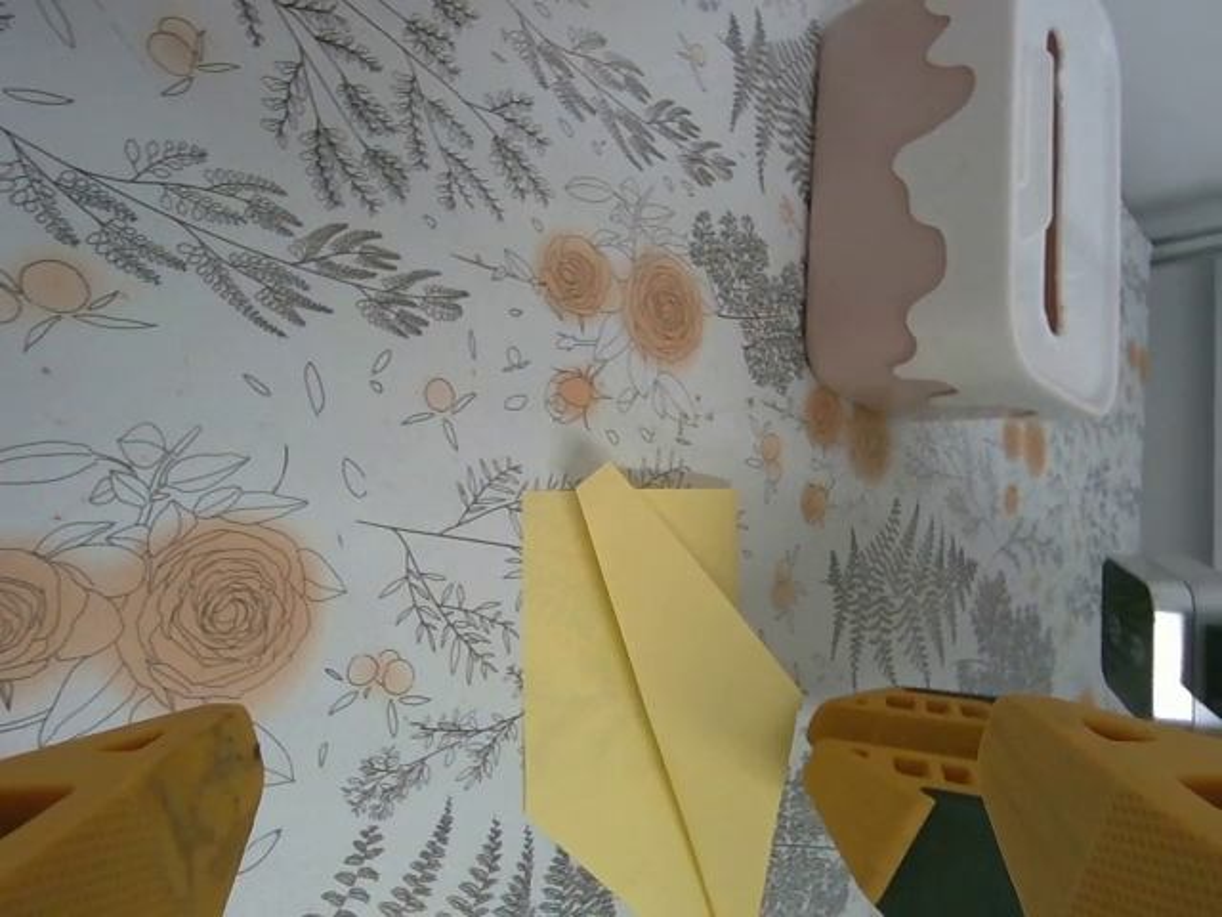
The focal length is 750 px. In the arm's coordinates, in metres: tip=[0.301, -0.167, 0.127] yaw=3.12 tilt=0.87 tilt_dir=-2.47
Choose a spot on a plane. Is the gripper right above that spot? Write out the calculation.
Plane: at (631, 707)
Going straight down, the gripper lands at: (291, 634)
Offset right in the image ≈ 0.113 m
Offset up in the image ≈ -0.038 m
Image right, in the arm's axes = (cos(yaw), sin(yaw)) = (cos(3.12), sin(3.12)) = (-1.000, 0.022)
Image up, in the arm's axes = (-sin(yaw), cos(yaw)) = (-0.022, -1.000)
Move = offset right · image right + offset up · image up = 0.113 · (-1.000, 0.022) + (-0.038) · (-0.022, -1.000) = (-0.112, 0.040) m
Target = tip + move = (0.301, -0.167) + (-0.112, 0.040) = (0.189, -0.127) m
Distance to move = √((-0.112)² + 0.040²) = 0.119 m
Lined up (within 0.02 m)? 0.119 ≥ 0.02, so no
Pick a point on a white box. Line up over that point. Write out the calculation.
White box: at (974, 211)
Going straight down, the gripper lands at: (291, 634)
Offset right in the image ≈ 0.212 m
Offset up in the image ≈ 0.135 m
Image right, in the arm's axes = (cos(yaw), sin(yaw)) = (cos(3.12), sin(3.12)) = (-1.000, 0.022)
Image up, in the arm's axes = (-sin(yaw), cos(yaw)) = (-0.022, -1.000)
Move = offset right · image right + offset up · image up = 0.212 · (-1.000, 0.022) + 0.135 · (-0.022, -1.000) = (-0.215, -0.130) m
Target = tip + move = (0.301, -0.167) + (-0.215, -0.130) = (0.086, -0.297) m
Distance to move = √((-0.215)² + (-0.130)²) = 0.251 m
Lined up before the move (within 0.02 m)? 0.251 ≥ 0.02, so no
